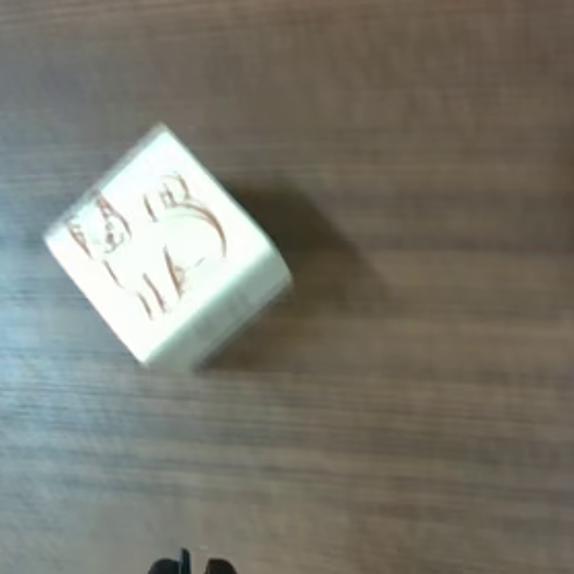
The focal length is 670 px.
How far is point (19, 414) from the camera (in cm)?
15.5
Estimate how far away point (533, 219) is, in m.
0.129
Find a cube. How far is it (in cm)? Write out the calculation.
Position in the image: (169, 258)
Endpoints: (100, 314), (231, 198)
Span in the image = sqrt((231 - 100)**2 + (314 - 198)**2) = 175 px
True span ~ 3.0 cm
Distance = focal length * true span / span in the image = 670 * 3.0 / 175 = 11.5 cm
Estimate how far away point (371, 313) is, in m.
0.136
